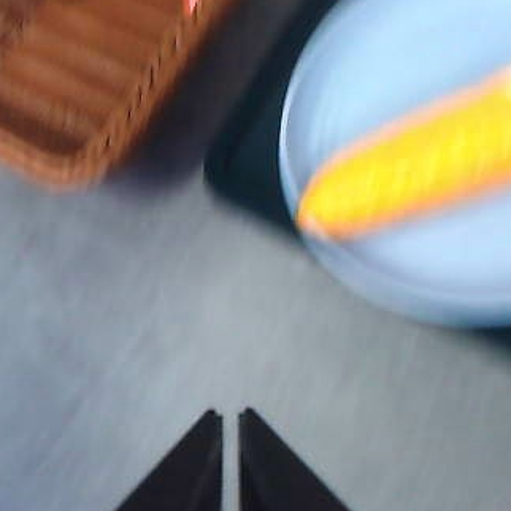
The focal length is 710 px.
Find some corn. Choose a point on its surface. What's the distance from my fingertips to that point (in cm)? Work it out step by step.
Where the fingertips would meet: at (232, 429), depth ≈ 12.3 cm
Corn: at (484, 140), depth ≈ 33.1 cm
Forward = object depth - fingertip depth = 33.1 - 12.3 = 20.8 cm
Right of the fingertips ≈ 11.8 cm
Down from the fingertips ≈ -8.4 cm
Distance = √(forward² + right² + down²) = √(20.8² + 11.8² + (-8.4)²) = 25.3 cm
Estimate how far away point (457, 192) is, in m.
0.34
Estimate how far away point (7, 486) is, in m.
0.40
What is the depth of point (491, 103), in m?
0.34
